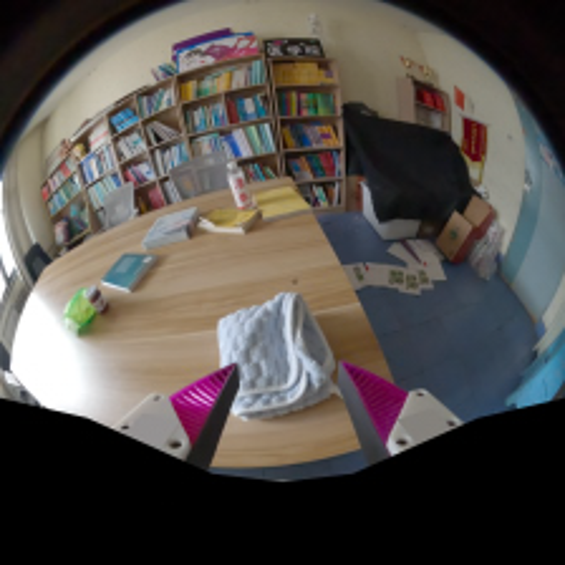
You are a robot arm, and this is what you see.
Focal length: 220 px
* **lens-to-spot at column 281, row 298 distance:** 15 in
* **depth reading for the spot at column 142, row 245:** 32 in
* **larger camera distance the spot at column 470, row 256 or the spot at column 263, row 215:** The spot at column 470, row 256
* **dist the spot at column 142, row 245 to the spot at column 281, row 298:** 30 in
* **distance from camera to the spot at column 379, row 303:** 53 in
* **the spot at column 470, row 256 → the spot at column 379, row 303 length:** 44 in
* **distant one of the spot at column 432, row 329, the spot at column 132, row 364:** The spot at column 432, row 329
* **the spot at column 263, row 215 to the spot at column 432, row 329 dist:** 47 in
